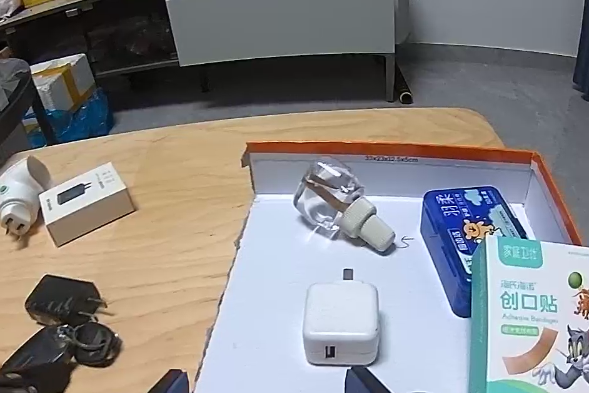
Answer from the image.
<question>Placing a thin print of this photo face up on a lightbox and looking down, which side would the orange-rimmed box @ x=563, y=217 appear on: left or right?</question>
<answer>right</answer>
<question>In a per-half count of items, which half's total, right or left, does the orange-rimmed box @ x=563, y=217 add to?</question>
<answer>right</answer>
